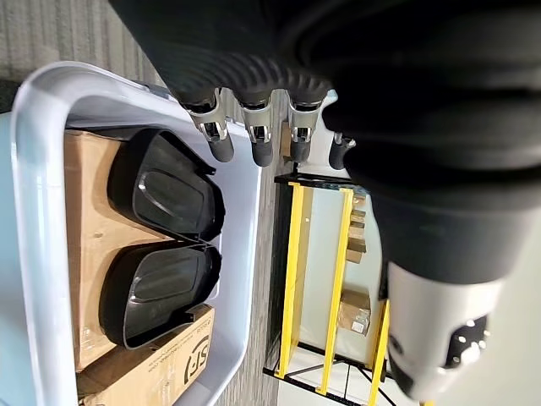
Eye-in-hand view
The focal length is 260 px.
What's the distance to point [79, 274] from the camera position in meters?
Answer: 0.284
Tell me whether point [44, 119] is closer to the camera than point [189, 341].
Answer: yep
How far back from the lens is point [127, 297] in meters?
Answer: 0.309
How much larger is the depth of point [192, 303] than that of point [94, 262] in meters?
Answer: 0.175
